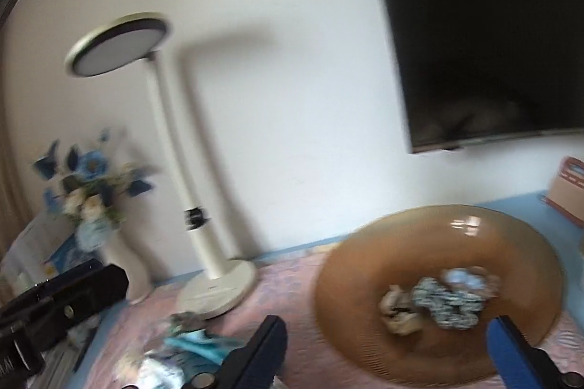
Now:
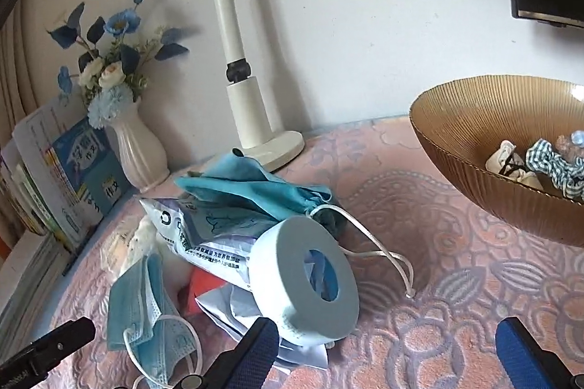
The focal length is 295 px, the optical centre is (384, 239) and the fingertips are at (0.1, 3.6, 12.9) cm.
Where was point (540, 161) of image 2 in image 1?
[423, 299]
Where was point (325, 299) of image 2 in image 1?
out of view
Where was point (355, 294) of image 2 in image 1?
out of view
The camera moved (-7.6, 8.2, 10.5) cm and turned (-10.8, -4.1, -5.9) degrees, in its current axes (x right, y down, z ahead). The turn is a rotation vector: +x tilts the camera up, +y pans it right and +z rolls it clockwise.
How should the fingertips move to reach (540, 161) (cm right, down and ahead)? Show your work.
In image 1: (423, 299)
Lens distortion: too large to triangulate
Estimated depth ≈ 23.5 cm
Right of the camera ≈ 14.2 cm
Down from the camera ≈ -7.1 cm
From the fingertips = (right, down, depth) - fingertips = (14.2, -7.1, 23.5) - (0.1, 3.6, 12.9) = (14.1, -10.7, 10.6) cm
Between the fingers? no
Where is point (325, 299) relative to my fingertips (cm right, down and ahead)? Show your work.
In image 1: out of view, so can't triangulate
Estimated depth ≈ 14.7 cm
Right of the camera ≈ -3.1 cm
Down from the camera ≈ 3.1 cm
From the fingertips = (right, down, depth) - fingertips = (-3.1, 3.1, 14.7) - (0.1, 3.6, 12.9) = (-3.2, -0.5, 1.8) cm
Between the fingers? no
